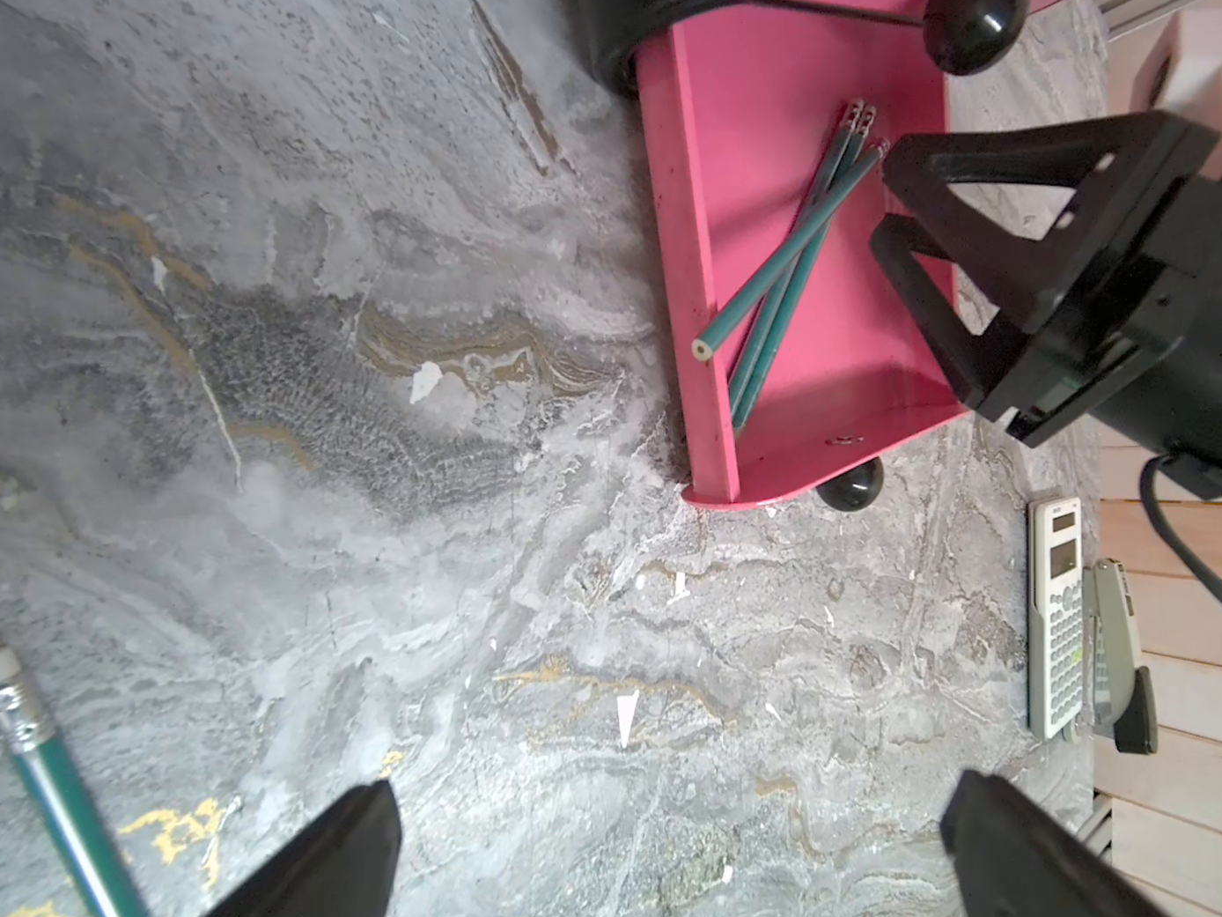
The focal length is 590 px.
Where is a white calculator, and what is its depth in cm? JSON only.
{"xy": [1056, 517], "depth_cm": 45.5}
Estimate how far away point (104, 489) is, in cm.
13.0
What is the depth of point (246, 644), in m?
0.15
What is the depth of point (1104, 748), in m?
0.59
